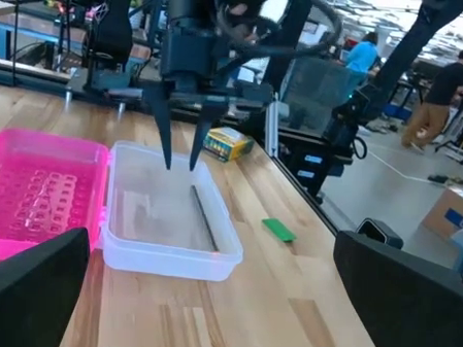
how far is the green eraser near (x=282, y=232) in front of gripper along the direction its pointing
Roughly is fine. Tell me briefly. About 299 millimeters along the axis.
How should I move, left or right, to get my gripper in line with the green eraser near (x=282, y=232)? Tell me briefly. My answer: right.
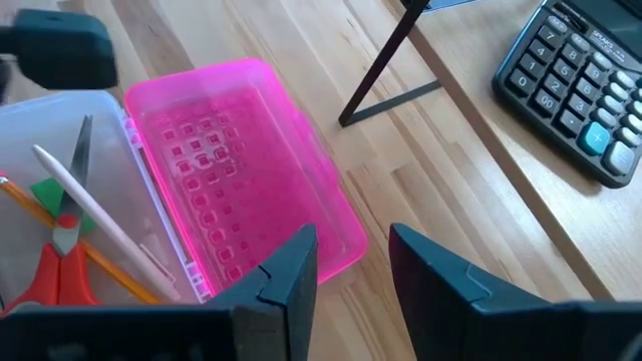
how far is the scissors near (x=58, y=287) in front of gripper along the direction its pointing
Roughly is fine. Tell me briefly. About 84 millimeters along the axis.
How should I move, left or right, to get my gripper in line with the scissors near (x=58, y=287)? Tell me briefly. My answer: left.
